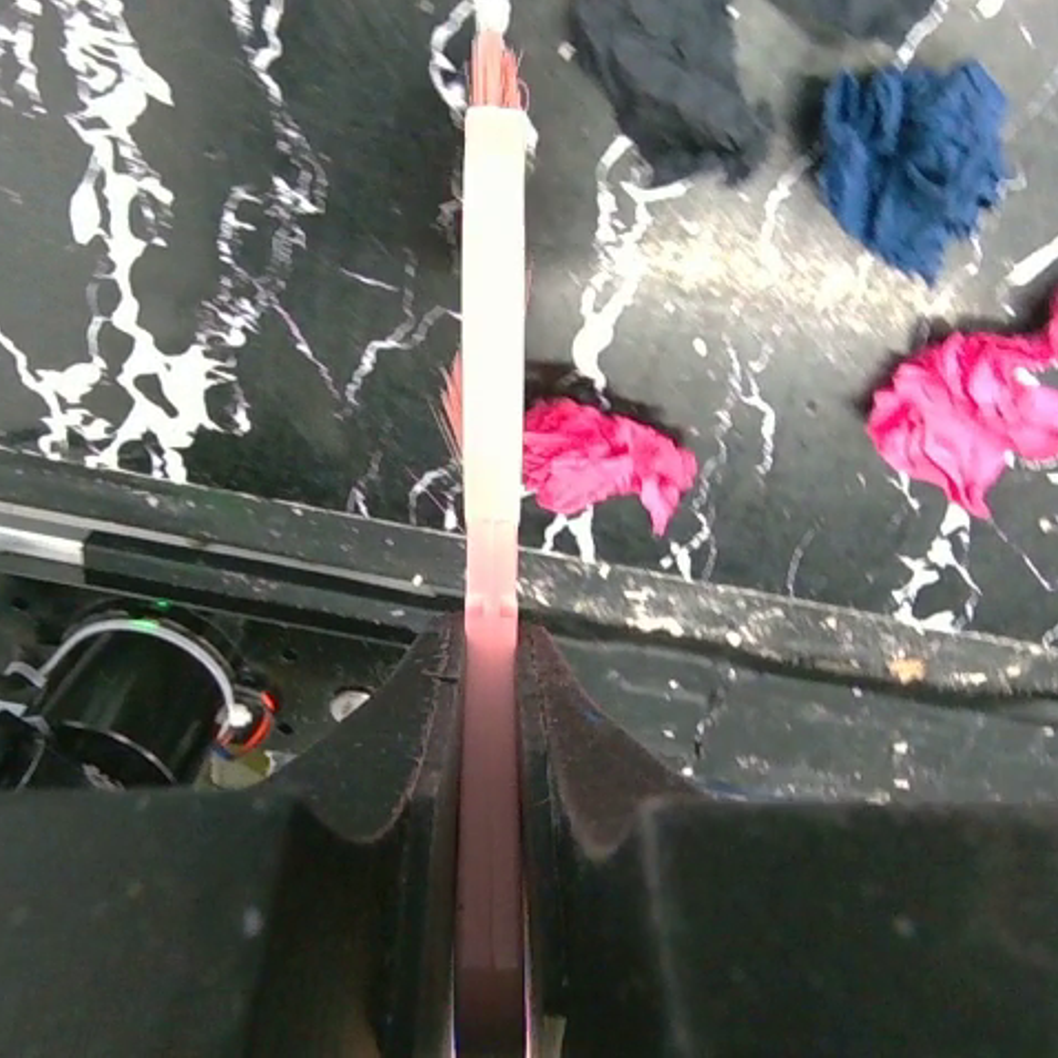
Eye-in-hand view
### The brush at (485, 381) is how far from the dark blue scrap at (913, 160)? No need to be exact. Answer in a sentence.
From the dark blue scrap at (913, 160) to the brush at (485, 381) it is 5 in.

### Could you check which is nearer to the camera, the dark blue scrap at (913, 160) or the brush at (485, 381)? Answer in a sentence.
In the depth comparison of the dark blue scrap at (913, 160) and the brush at (485, 381), the closer one is the brush.

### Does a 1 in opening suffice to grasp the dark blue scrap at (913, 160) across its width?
no

